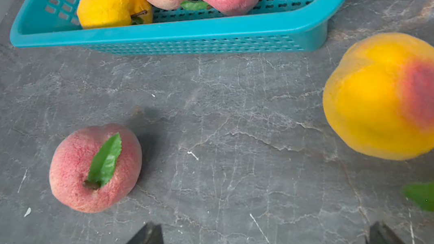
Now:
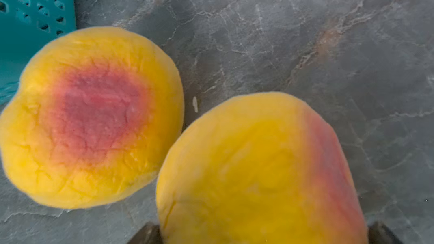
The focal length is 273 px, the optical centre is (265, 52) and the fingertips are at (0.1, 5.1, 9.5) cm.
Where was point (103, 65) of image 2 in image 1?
out of view
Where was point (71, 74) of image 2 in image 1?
[418, 63]
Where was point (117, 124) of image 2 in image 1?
out of view
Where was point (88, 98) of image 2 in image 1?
[426, 84]
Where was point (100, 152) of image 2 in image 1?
[426, 122]
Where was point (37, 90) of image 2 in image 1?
[394, 64]
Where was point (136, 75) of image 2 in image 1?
out of view
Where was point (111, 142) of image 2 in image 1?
[432, 118]
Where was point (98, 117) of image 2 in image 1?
[429, 99]
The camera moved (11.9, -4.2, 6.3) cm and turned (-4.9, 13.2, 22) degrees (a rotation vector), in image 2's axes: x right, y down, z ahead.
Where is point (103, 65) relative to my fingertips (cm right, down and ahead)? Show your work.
Match in image 1: out of view, so can't triangulate
Estimated depth ≈ 11.2 cm
Right of the camera = (x − centre x) × depth / focal length = (103 − 265) × 11.2 / 273 = -6.6 cm
Down from the camera = (y − centre y) × depth / focal length = (65 − 52) × 11.2 / 273 = 0.5 cm
Offset = (right, down, depth) − fingertips = (-6.6, 0.5, 11.2) − (0.1, 5.1, 9.5) = (-6.7, -4.6, 1.7) cm
Between the fingers? no
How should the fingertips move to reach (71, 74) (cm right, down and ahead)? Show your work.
Match in image 1: (418, 63)
Lens distortion: small
Corrected for the turn = (418, 63) rotated by (4.9, -13.2, -22) degrees = (335, -2)
Shift in x = 335 − 71 = 264 px
Pixels from centre = 335 − 265 = 70 px
Depth = (focal length × move right − pixels from centre × move ahead) / shift = (273 × 11.9 − 70 × 6.3) / 264 = (3248.7 − 441) / 264 = 2807.7 / 264 = 10.6 cm
Right of the camera = (x − centre x) × depth / focal length = (71 − 265) × 10.6 / 273 = -7.5 cm
Down from the camera = (y − centre y) × depth / focal length = (74 − 52) × 10.6 / 273 = 0.9 cm
Offset = (right, down, depth) − fingertips = (-7.5, 0.9, 10.6) − (0.1, 5.1, 9.5) = (-7.6, -4.2, 1.1) cm
Between the fingers? no
